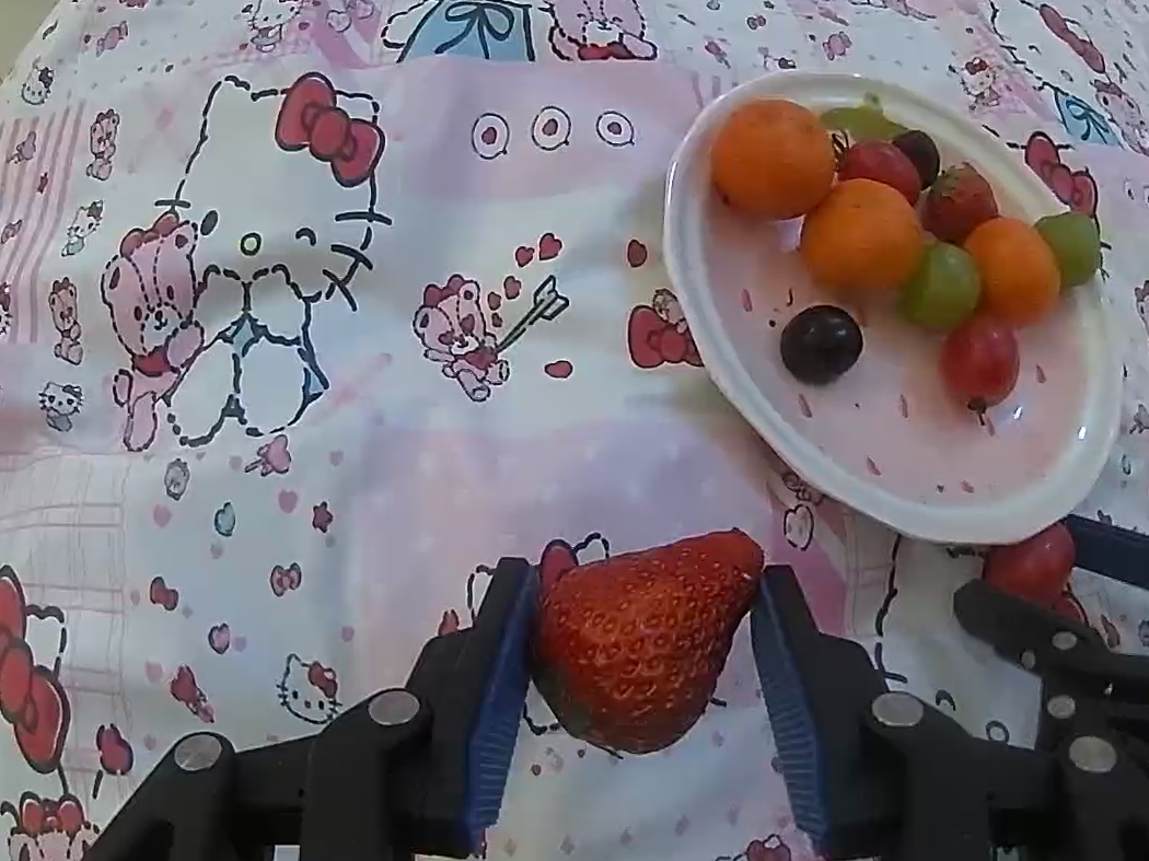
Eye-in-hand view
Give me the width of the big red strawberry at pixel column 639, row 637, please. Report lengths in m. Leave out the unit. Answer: 0.031
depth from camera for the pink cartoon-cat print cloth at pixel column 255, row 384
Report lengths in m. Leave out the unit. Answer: 0.179
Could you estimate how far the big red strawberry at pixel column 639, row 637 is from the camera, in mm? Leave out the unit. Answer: 100
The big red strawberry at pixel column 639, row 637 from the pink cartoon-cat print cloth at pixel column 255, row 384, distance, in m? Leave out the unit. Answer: 0.147
